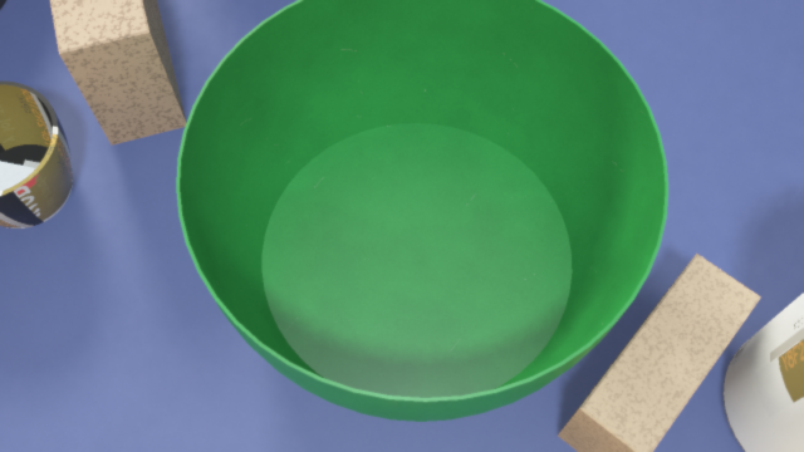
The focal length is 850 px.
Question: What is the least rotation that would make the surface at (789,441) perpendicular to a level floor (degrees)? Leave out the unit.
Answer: 0

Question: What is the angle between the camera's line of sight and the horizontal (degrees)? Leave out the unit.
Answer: 64

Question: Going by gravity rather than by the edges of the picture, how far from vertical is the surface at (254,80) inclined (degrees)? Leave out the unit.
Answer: 5

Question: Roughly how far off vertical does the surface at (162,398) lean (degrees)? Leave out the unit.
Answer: 90

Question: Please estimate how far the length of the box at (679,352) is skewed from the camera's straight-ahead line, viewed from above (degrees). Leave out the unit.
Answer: 39

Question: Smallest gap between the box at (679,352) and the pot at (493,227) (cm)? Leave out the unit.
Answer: 1.0

